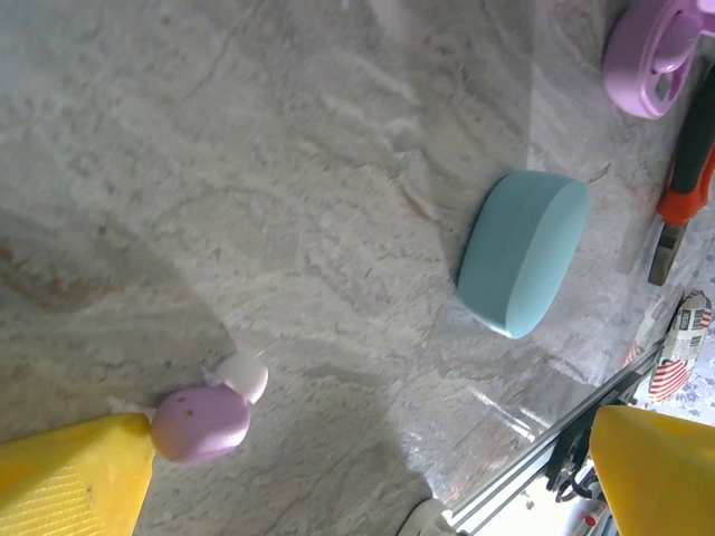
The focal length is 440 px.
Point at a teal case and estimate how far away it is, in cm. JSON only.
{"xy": [530, 223], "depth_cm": 13.9}
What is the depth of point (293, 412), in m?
0.128
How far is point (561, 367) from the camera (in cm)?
30.0
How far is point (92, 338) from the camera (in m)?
0.082
